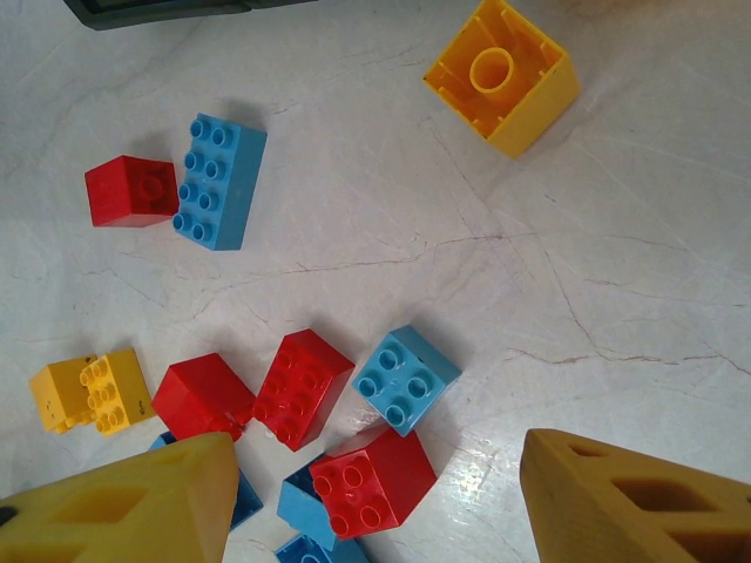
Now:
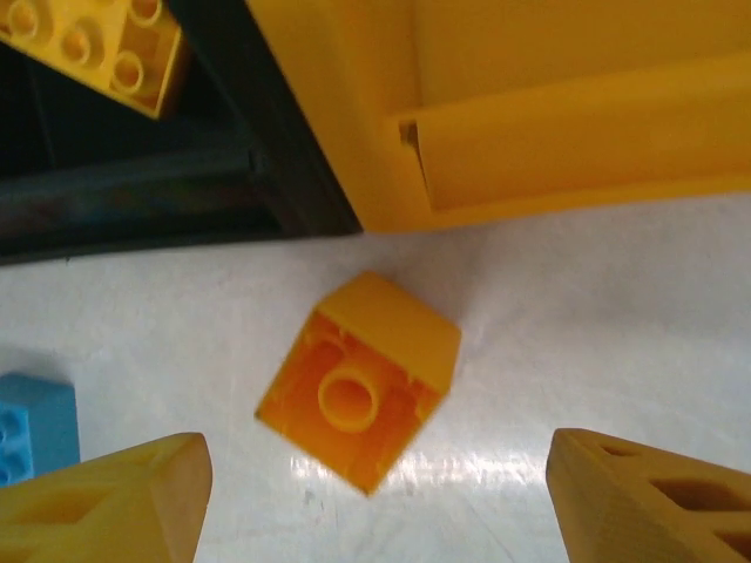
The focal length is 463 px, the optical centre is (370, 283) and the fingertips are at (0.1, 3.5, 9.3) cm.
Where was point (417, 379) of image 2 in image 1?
[548, 44]
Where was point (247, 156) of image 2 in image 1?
out of view
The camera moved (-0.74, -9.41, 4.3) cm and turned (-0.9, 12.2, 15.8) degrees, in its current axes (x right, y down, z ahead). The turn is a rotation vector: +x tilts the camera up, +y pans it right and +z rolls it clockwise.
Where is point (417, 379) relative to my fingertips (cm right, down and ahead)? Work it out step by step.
Same point in image 1: (548, 44)
Lens distortion: small
With the camera's turn undone = (548, 44) rotated by (0.9, -12.2, -15.8) degrees = (375, 20)
Disparity in y = 20 − 379 = -359 px
Pixels from centre = 20 − 283 = -263 px
Depth = (focal length × move down − pixels from centre × move ahead) ÷ disparity = (463 × (-9.41) − (-263) × 4.3) ÷ (-359) = (-4356.83 − (-1130.9)) ÷ (-359) = -3225.93 ÷ (-359) = 9.0 cm
Right of the camera = (x − centre x) × depth ÷ focal length = (417 − 370) × 9.0 ÷ 463 = 0.9 cm
Down from the camera = (y − centre y) × depth ÷ focal length = (379 − 283) × 9.0 ÷ 463 = 1.9 cm
From the fingertips = (right, down, depth) − fingertips = (0.9, 1.9, 9.0) − (0.1, 3.5, 9.3) = (0.8, -1.6, -0.3) cm
Would closing now pinch that exact spot? maybe
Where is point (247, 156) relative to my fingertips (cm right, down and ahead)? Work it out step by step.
Same point in image 1: out of view, so can't triangulate
Depth ≈ 8.5 cm
Right of the camera = (x − centre x) × depth ÷ focal length = (247 − 370) × 8.5 ÷ 463 = -2.3 cm
Down from the camera = (y − centre y) × depth ÷ focal length = (156 − 283) × 8.5 ÷ 463 = -2.3 cm
From the fingertips = (right, down, depth) − fingertips = (-2.3, -2.3, 8.5) − (0.1, 3.5, 9.3) = (-2.4, -5.8, -0.8) cm
Would closing now pinch that exact spot? no
